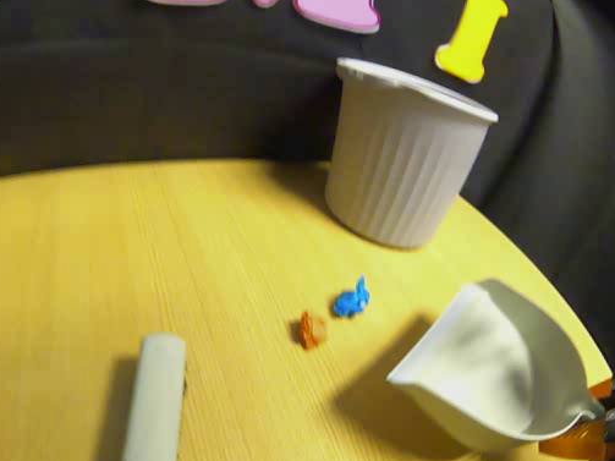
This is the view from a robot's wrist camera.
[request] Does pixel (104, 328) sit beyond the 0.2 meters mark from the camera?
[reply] Yes
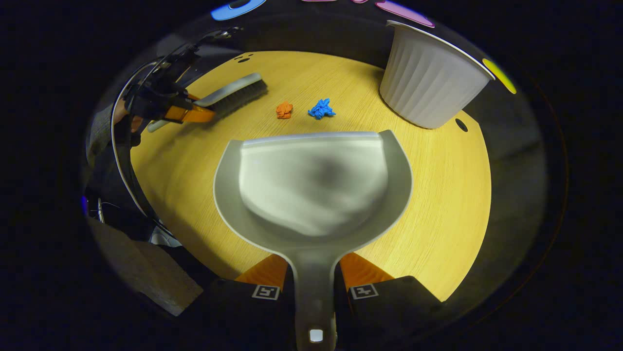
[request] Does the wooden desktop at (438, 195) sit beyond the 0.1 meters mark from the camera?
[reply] Yes
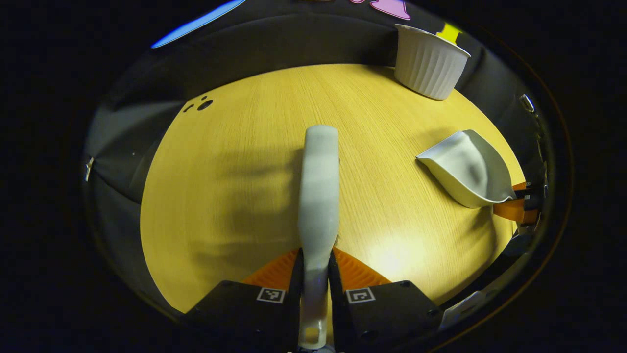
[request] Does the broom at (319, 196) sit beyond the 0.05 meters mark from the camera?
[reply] Yes
